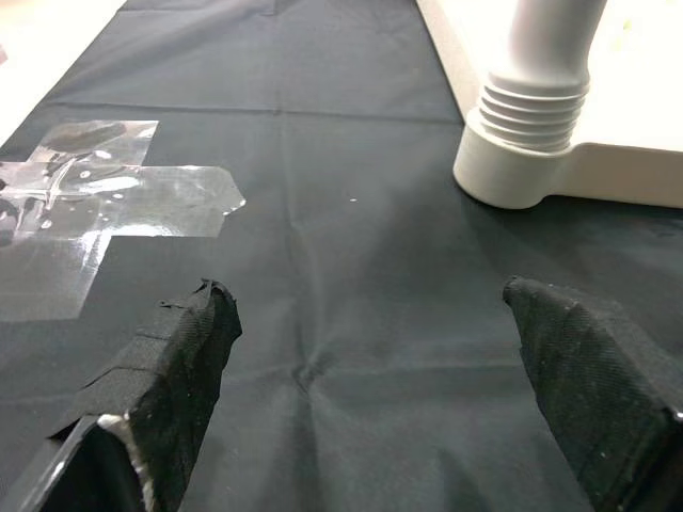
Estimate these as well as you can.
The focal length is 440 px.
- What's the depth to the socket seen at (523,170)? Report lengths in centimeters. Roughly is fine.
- The depth is 20 centimeters.
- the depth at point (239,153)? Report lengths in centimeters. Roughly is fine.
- The depth is 24 centimeters.
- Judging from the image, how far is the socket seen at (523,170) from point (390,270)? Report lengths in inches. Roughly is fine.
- About 3 inches apart.
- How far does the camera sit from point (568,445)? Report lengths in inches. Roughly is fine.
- Depth: 3 inches.
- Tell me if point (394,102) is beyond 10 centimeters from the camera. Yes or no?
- Yes.
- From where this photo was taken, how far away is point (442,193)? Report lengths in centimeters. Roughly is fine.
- It's 23 centimeters away.
